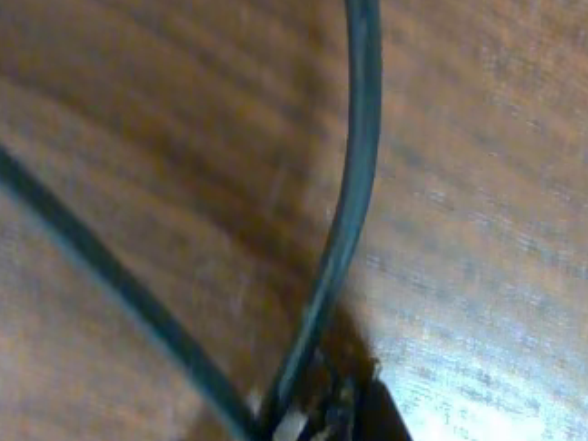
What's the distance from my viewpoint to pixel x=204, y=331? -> ~9.3 cm.
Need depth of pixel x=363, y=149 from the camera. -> ~8.4 cm.
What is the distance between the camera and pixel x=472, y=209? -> ~9.0 cm.
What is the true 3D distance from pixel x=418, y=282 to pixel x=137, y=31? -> ~5.5 cm.
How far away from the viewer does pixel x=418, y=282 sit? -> ~9.3 cm.
